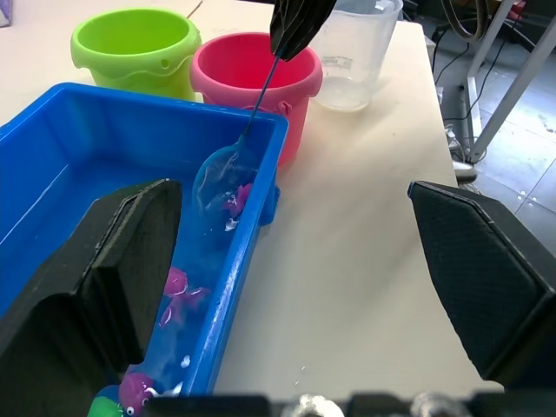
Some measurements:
- Please tell me whether point <388, 141> or point <420, 71> is farther from the camera.
= point <420, 71>
- Which is the far one, point <222, 147> or point <459, 212>?
= point <222, 147>
- Who is nearer to the camera, point <433, 241> or point <56, 164>?
= point <433, 241>
- Give me the range from the camera to point <273, 270>. In cm, please.
= 26.2
